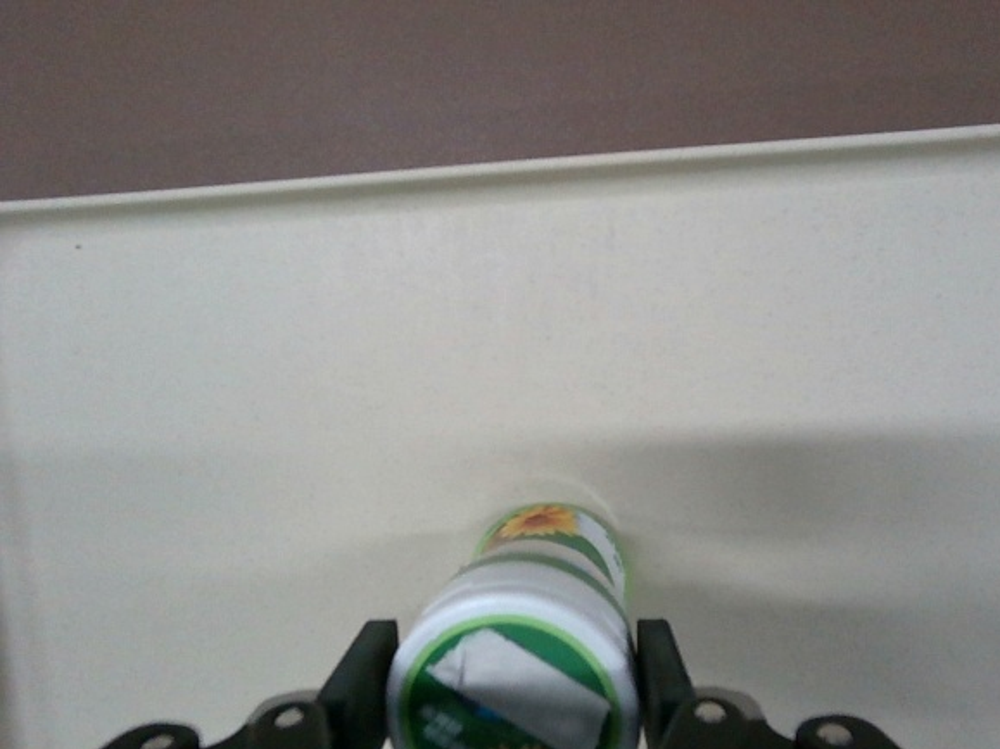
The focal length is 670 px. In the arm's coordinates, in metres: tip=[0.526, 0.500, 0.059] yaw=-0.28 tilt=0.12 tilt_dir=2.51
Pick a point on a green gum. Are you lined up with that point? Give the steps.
Green gum: pixel (517, 691)
Where the gripper would land: (518, 643)
Error right in the image ≈ 0.003 m
Error up in the image ≈ -0.001 m
Image right, in the arm's axes = (cos(yaw), sin(yaw)) = (cos(-0.28), sin(-0.28)) = (0.961, -0.276)
Image up, in the arm's axes = (-sin(yaw), cos(yaw)) = (0.276, 0.961)
Move = error right · image right + error up · image up = 0.003 · (0.961, -0.276) + (-0.001) · (0.276, 0.961) = (0.003, -0.002) m
Goal = tip + move = (0.526, 0.500) + (0.003, -0.002) = (0.529, 0.498) m
Distance to move = √(0.003² + (-0.002)²) = 0.004 m
Lined up (within 0.02 m)? 0.004 < 0.02, so yes
